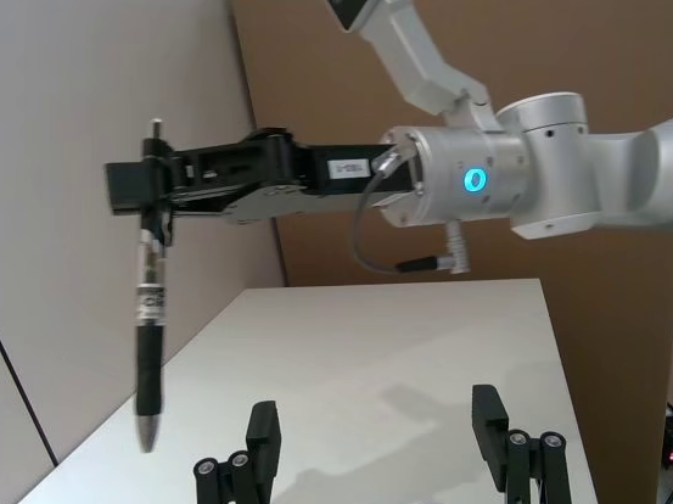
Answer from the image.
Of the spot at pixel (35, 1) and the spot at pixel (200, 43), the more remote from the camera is the spot at pixel (200, 43).
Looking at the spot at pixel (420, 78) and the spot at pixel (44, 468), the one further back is the spot at pixel (44, 468).
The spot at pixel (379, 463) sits 42.9 cm from the camera.
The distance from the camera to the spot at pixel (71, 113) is 53.4 cm.
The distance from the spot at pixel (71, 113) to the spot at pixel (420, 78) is 42.6 cm.
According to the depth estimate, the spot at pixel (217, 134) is 79.8 cm from the camera.
